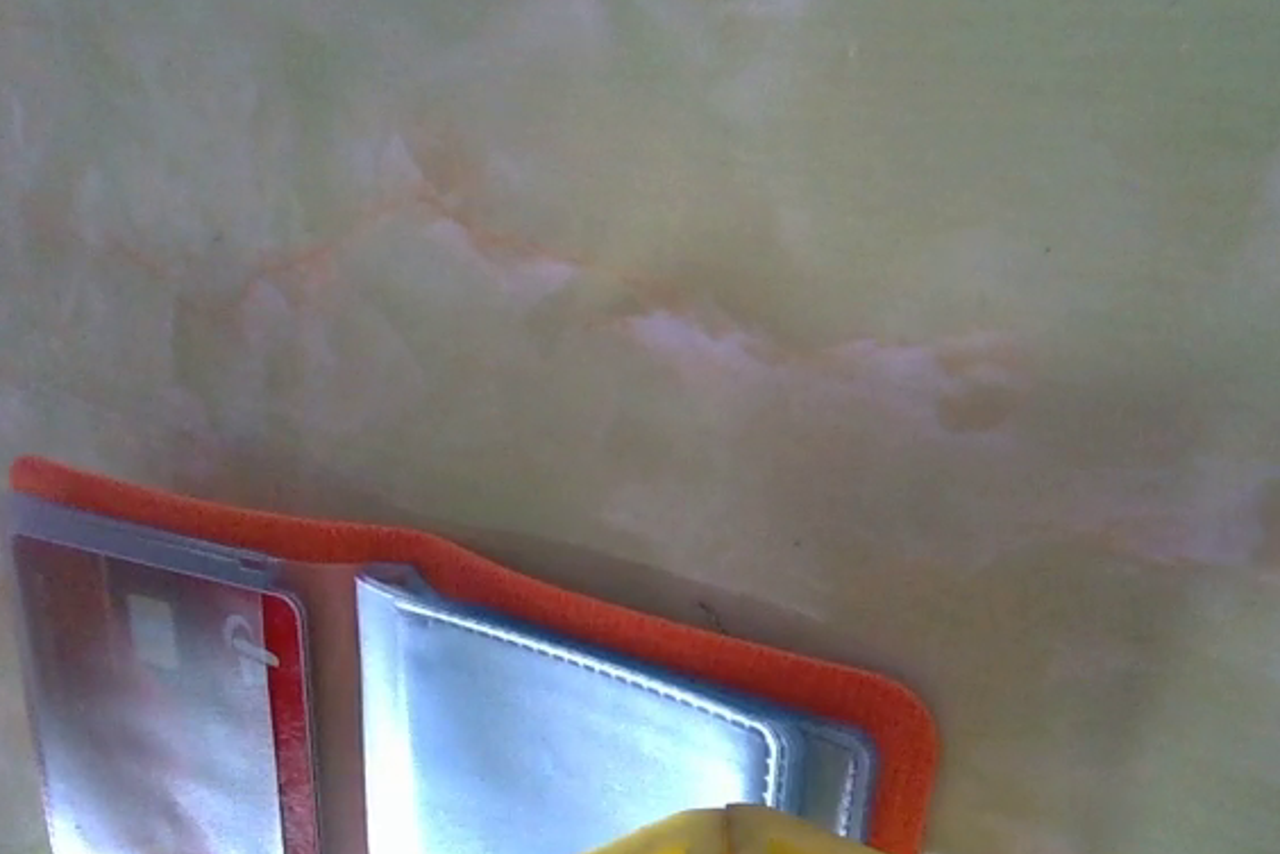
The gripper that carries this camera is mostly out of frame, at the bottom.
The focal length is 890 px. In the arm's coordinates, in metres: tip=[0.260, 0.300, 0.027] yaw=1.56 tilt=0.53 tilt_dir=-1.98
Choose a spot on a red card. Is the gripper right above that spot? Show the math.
Red card: pixel (160, 730)
Where the gripper would land: (781, 785)
Offset right in the picture ≈ -0.102 m
Offset up in the picture ≈ -0.009 m (as if seen from straight overhead; perspective puts the point's pixel above the landing spot)
Picture right, in the arm's axes = (cos(yaw), sin(yaw)) = (cos(1.56), sin(1.56)) = (0.011, 1.000)
Picture up, in the arm's axes = (-sin(yaw), cos(yaw)) = (-1.000, 0.011)
Move = offset right × picture right + offset up × picture up = -0.102 × (0.011, 1.000) + (-0.009) × (-1.000, 0.011) = (0.008, -0.102) m
Target = tip + move = (0.260, 0.300) + (0.008, -0.102) = (0.268, 0.198) m
Length of the move = √(0.008² + (-0.102)²) = 0.102 m
Lined up (within 0.02 m)? 0.102 ≥ 0.02, so no
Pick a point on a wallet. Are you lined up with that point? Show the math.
Wallet: pixel (659, 616)
Where the gripper would land: (781, 785)
Offset right in the picture ≈ -0.015 m
Offset up in the picture ≈ 0.020 m
Picture right, in the arm's axes = (cos(yaw), sin(yaw)) = (cos(1.56), sin(1.56)) = (0.011, 1.000)
Picture up, in the arm's axes = (-sin(yaw), cos(yaw)) = (-1.000, 0.011)
Move = offset right × picture right + offset up × picture up = -0.015 × (0.011, 1.000) + 0.020 × (-1.000, 0.011) = (-0.020, -0.015) m
Target = tip + move = (0.260, 0.300) + (-0.020, -0.015) = (0.240, 0.285) m
Length of the move = √((-0.020)² + (-0.015)²) = 0.025 m
Lined up (within 0.02 m)? 0.025 ≥ 0.02, so no
